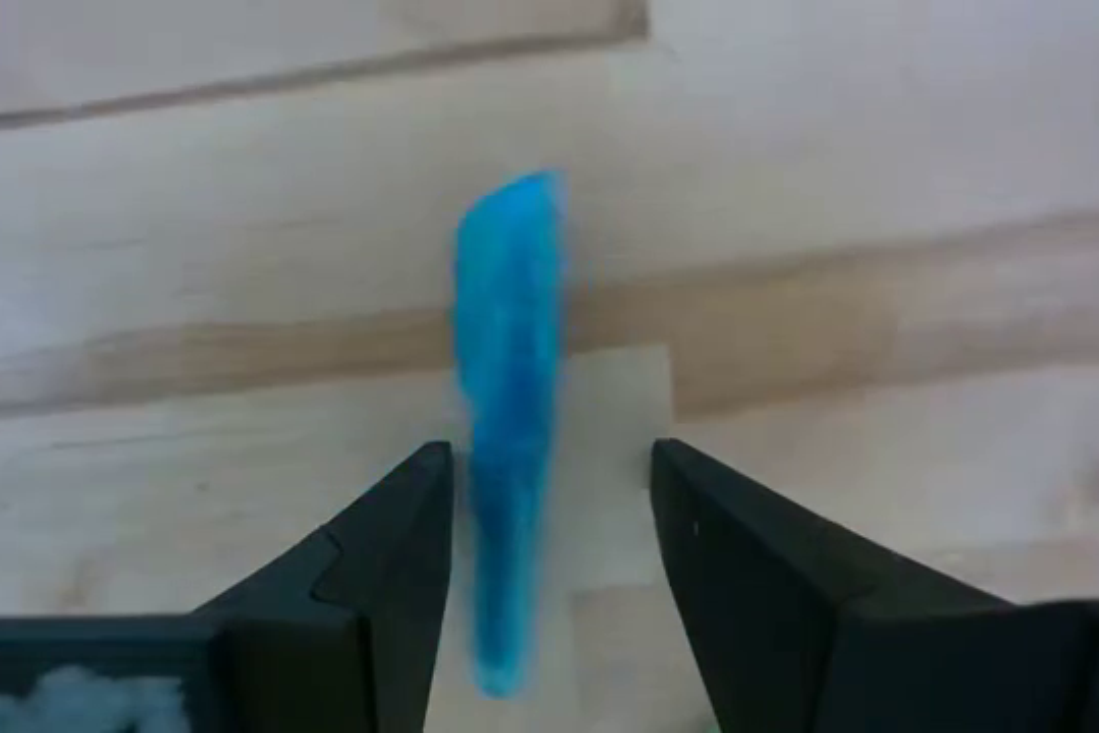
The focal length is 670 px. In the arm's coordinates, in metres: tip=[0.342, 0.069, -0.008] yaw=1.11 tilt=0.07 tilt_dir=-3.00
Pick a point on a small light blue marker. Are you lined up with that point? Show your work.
Small light blue marker: at (507, 416)
Where the gripper would land: (566, 471)
Offset right in the image ≈ -0.010 m
Offset up in the image ≈ 0.011 m
Image right, in the arm's axes = (cos(yaw), sin(yaw)) = (cos(1.11), sin(1.11)) = (0.445, 0.896)
Image up, in the arm's axes = (-sin(yaw), cos(yaw)) = (-0.896, 0.445)
Move = offset right × image right + offset up × image up = -0.010 × (0.445, 0.896) + 0.011 × (-0.896, 0.445) = (-0.014, -0.004) m
New position = tip + move = (0.342, 0.069) + (-0.014, -0.004) = (0.328, 0.065) m
Distance to move = √((-0.014)² + (-0.004)²) = 0.015 m
Lined up (within 0.02 m)? 0.015 < 0.02, so yes
